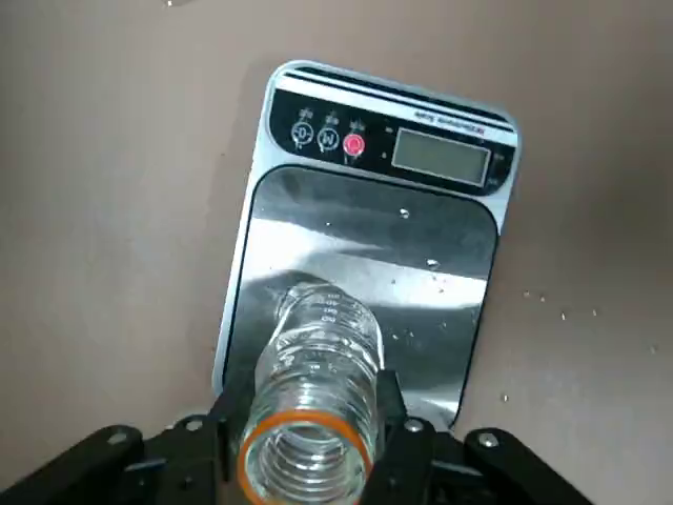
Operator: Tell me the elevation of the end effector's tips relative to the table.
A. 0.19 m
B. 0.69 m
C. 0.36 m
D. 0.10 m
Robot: D. 0.10 m
